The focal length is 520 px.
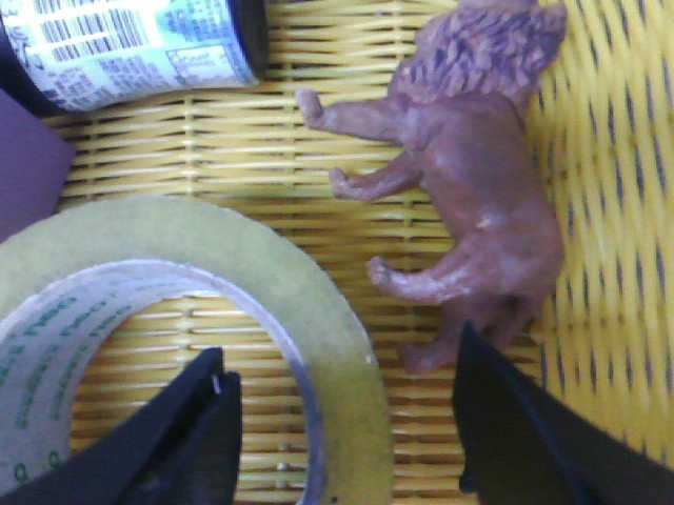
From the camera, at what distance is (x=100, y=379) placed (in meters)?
0.163

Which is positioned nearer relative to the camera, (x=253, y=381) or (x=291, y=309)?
(x=291, y=309)

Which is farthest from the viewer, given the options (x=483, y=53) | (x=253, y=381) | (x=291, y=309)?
(x=253, y=381)

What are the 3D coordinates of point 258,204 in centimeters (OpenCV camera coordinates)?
(-2.5, -1.2, 17.2)

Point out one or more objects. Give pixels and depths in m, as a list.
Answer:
- tape [332, 316]: 0.114 m
- labelled can [126, 43]: 0.139 m

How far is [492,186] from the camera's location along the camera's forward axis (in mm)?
138

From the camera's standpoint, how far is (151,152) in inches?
6.92

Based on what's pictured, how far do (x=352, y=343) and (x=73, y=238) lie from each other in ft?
0.223

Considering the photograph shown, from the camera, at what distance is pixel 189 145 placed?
175mm

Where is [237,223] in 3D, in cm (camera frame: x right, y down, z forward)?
(-2.2, -0.4, 11.9)

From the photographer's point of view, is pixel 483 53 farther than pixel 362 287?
No

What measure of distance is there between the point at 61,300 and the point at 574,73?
14.7cm

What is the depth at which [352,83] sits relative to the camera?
17.2cm

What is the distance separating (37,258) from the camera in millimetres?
119

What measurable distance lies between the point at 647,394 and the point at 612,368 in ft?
0.039

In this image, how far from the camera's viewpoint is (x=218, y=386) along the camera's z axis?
0.100m

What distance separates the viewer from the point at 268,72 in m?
0.175

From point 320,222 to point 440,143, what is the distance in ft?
0.163
